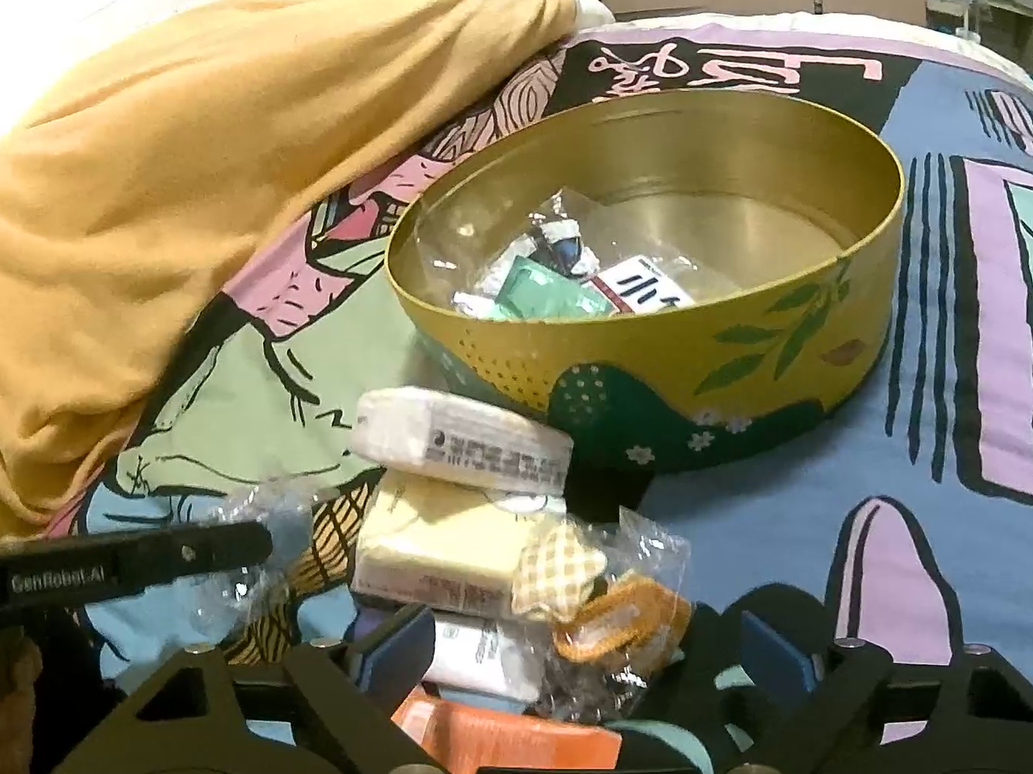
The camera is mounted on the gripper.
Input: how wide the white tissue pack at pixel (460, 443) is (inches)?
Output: About 1.1 in across.
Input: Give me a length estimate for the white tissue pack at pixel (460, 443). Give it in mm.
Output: That's around 85 mm.
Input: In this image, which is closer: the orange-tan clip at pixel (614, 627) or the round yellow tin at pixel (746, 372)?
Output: The orange-tan clip is nearer.
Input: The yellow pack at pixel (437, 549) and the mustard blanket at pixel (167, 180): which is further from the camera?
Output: The mustard blanket is the farther one.
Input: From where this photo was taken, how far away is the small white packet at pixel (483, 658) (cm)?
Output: I'd say 19.5 cm.
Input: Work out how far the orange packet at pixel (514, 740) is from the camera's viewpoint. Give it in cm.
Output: I'd say 16.6 cm.
